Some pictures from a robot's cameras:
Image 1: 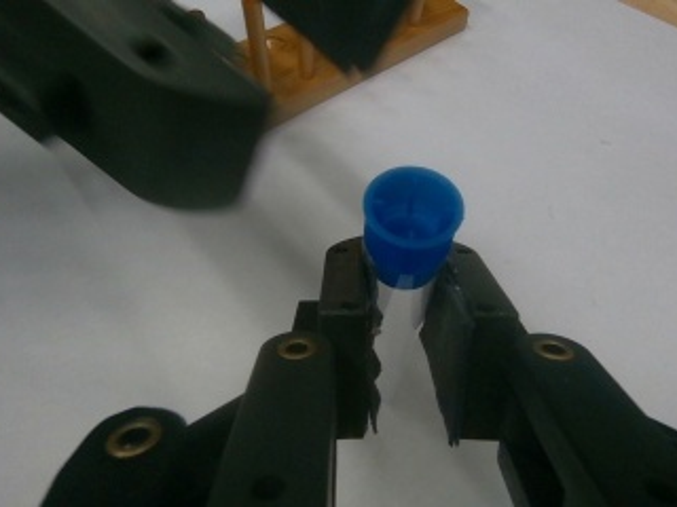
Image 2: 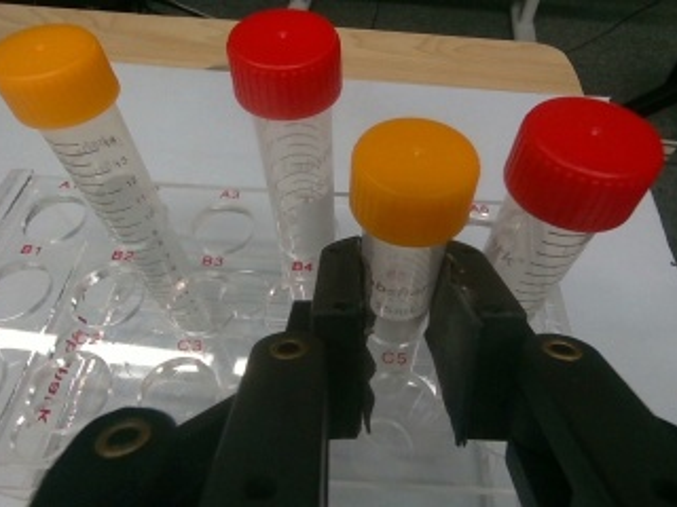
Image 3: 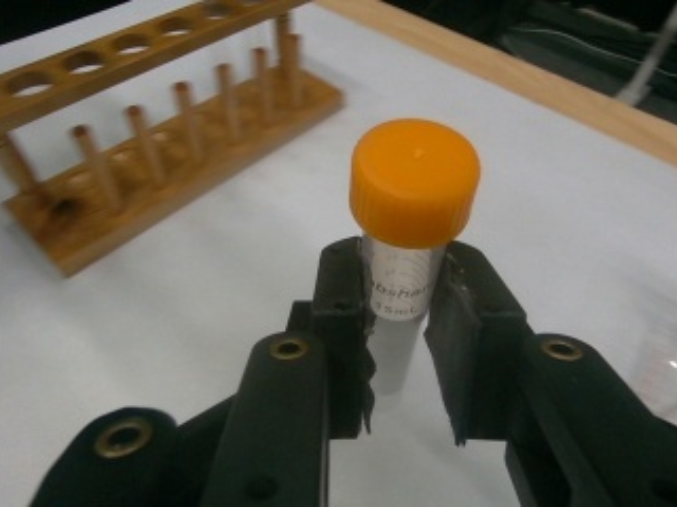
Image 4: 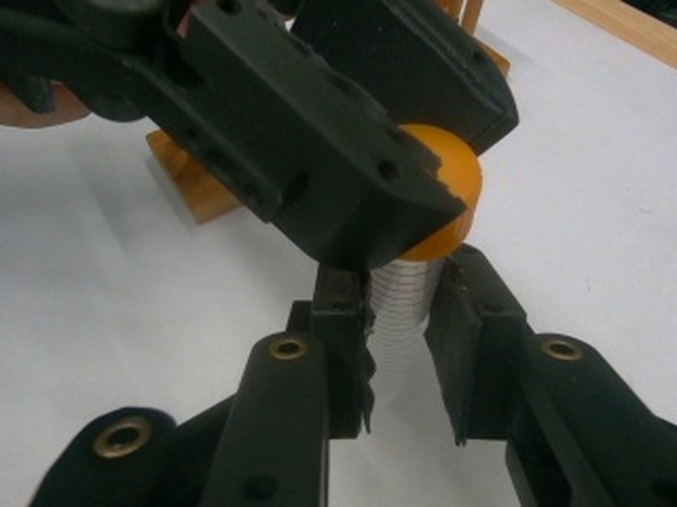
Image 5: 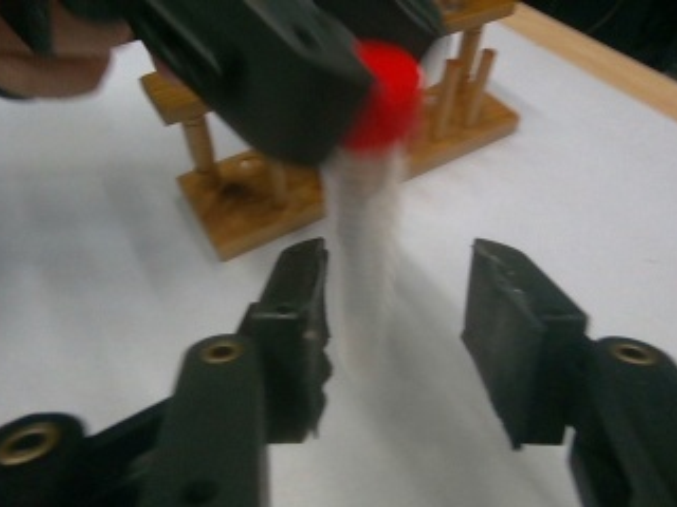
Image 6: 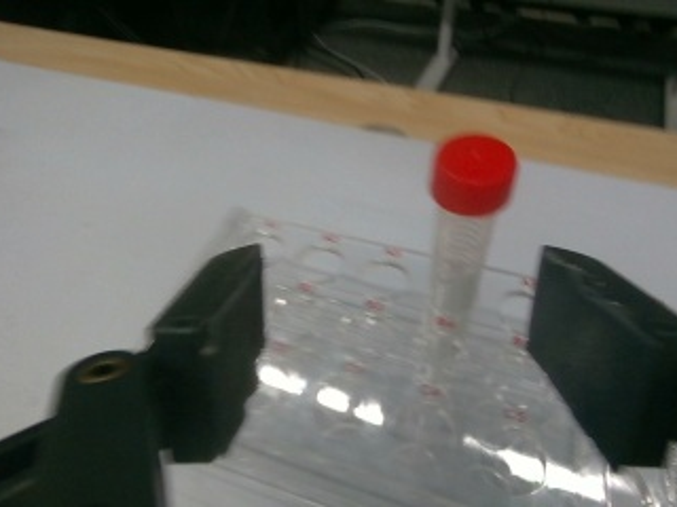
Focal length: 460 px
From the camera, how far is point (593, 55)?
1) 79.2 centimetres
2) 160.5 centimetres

2) 160.5 centimetres

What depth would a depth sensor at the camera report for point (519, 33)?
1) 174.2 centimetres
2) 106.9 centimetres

1) 174.2 centimetres

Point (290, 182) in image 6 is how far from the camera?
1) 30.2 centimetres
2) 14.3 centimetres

1) 30.2 centimetres

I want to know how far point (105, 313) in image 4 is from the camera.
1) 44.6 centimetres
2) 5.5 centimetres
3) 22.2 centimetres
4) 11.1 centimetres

3) 22.2 centimetres

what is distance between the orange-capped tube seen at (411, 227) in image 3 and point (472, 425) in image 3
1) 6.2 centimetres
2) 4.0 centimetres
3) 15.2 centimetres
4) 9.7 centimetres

2) 4.0 centimetres

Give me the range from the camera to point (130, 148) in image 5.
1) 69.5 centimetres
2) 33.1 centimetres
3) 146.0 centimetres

2) 33.1 centimetres

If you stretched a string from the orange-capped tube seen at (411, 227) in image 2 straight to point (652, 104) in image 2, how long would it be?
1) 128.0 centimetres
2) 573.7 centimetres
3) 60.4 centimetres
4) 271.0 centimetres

1) 128.0 centimetres

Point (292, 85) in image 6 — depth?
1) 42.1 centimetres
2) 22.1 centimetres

1) 42.1 centimetres

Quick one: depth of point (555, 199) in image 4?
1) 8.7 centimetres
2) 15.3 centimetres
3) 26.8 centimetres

3) 26.8 centimetres

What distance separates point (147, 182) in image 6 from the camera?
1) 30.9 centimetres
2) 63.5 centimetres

1) 30.9 centimetres

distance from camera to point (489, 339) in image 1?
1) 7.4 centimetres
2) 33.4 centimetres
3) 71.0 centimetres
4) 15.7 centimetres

1) 7.4 centimetres

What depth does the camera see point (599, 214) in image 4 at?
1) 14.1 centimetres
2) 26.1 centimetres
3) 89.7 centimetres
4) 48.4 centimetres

2) 26.1 centimetres

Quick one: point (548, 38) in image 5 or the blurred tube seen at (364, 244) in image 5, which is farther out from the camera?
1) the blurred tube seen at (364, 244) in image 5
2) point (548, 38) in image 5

2) point (548, 38) in image 5

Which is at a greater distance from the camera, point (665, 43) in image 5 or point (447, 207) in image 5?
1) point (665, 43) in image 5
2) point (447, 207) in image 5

1) point (665, 43) in image 5

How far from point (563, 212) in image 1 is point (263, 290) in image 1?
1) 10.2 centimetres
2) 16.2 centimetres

2) 16.2 centimetres

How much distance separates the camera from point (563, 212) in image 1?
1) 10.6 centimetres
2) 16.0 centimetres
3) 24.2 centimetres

3) 24.2 centimetres

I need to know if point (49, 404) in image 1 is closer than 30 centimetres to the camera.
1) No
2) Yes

2) Yes

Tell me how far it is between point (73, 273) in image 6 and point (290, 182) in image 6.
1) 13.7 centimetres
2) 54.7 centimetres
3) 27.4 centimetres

1) 13.7 centimetres

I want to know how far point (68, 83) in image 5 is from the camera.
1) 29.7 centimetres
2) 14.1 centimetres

2) 14.1 centimetres

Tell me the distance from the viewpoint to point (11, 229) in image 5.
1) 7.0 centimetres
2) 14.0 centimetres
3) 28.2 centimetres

3) 28.2 centimetres

